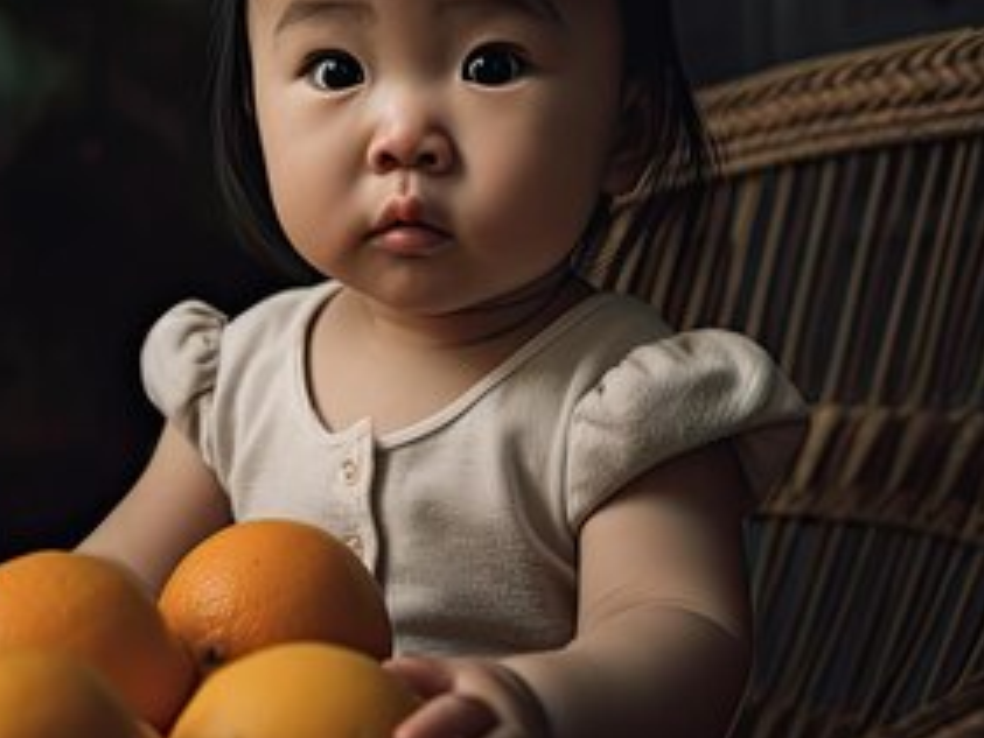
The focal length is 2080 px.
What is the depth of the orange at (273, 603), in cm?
68.4
